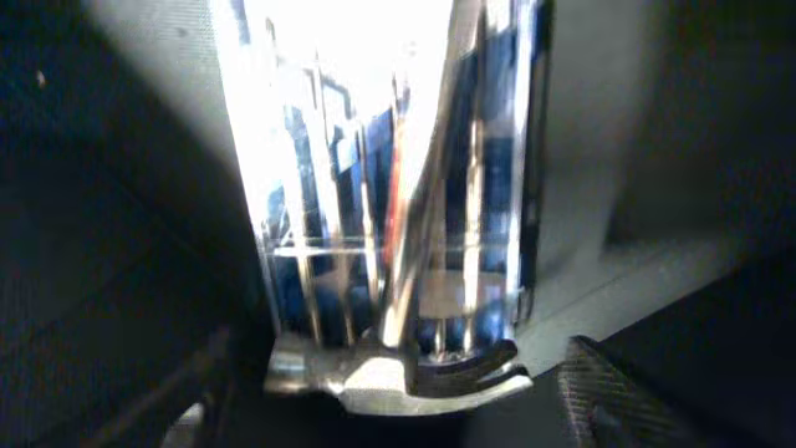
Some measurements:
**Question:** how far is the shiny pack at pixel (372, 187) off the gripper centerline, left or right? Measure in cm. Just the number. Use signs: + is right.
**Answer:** -0.6

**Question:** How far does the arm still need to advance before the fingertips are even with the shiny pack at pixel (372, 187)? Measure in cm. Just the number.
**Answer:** 3.1

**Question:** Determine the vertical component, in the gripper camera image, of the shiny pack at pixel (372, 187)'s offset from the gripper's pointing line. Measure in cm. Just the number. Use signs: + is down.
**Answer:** -3.4

